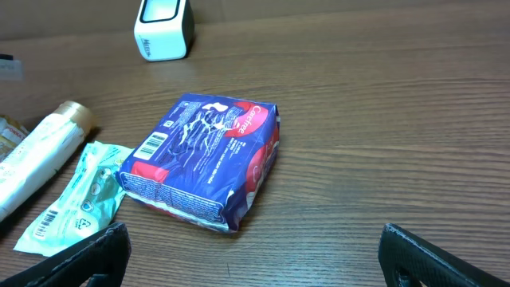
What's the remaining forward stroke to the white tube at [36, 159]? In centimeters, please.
17.7 centimeters
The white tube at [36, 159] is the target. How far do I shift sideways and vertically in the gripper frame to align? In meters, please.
Left by 0.242 meters, then down by 0.065 meters
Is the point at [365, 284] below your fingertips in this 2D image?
Yes
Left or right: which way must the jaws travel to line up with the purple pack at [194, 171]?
Left
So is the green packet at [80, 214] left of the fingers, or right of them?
Left
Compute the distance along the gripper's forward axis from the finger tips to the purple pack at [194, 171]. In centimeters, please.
11.4 centimeters
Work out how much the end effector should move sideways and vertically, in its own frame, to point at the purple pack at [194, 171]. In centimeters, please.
Left by 4.9 centimeters, then down by 4.1 centimeters
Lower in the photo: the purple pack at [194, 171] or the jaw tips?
The jaw tips
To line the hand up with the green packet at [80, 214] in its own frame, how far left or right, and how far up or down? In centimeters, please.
Left by 15.6 centimeters, then down by 8.4 centimeters
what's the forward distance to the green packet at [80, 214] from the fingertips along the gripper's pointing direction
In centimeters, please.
11.1 centimeters
